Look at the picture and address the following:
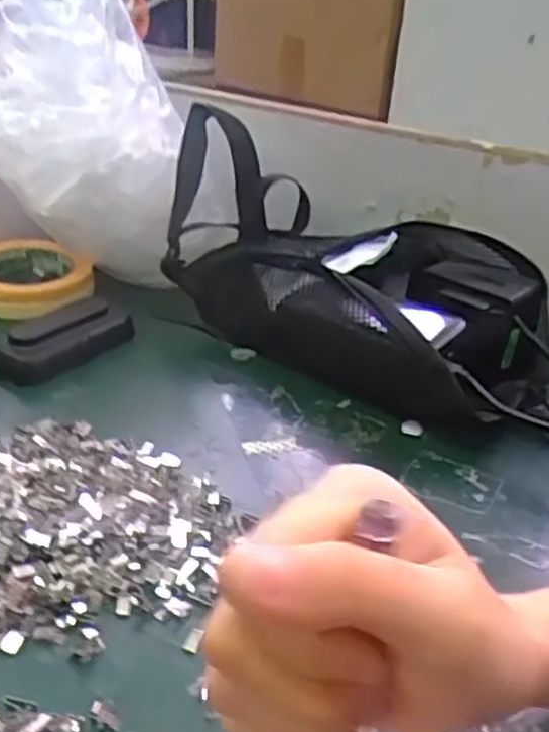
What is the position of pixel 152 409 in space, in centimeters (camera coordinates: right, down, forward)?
(-8.2, 3.1, 52.0)

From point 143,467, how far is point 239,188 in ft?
0.911

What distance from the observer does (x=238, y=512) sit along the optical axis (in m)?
0.423

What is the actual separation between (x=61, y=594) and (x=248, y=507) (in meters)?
0.116

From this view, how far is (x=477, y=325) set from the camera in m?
0.530

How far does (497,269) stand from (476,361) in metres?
0.064

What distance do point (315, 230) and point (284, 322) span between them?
120 millimetres

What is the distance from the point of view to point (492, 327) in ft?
1.740

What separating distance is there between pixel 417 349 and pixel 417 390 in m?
0.029

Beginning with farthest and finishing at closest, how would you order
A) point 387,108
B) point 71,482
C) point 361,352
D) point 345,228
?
point 387,108 → point 345,228 → point 361,352 → point 71,482

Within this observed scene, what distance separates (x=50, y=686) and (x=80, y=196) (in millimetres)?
378

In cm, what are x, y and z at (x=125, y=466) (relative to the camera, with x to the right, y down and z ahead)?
(-8.6, 5.9, 44.2)

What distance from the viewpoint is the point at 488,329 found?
1.741 ft

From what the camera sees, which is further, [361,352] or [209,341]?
[209,341]

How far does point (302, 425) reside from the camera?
50.7 cm

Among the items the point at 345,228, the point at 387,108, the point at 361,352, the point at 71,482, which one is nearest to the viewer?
the point at 71,482

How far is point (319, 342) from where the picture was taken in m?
0.546

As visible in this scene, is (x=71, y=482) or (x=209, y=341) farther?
(x=209, y=341)

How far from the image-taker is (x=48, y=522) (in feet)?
1.257

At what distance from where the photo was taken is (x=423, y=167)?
0.638 meters

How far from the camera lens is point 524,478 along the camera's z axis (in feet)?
1.561

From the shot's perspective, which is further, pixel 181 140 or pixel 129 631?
pixel 181 140

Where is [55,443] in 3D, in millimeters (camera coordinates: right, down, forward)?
(-134, 48, 470)
